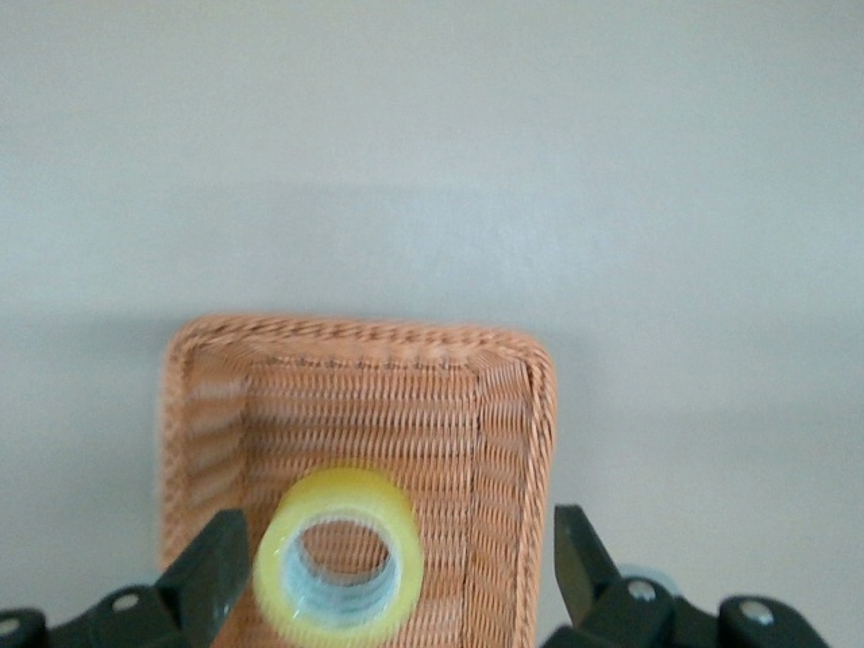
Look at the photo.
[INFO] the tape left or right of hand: left
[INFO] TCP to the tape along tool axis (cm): 17.5
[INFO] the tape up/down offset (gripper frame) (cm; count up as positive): -15.5
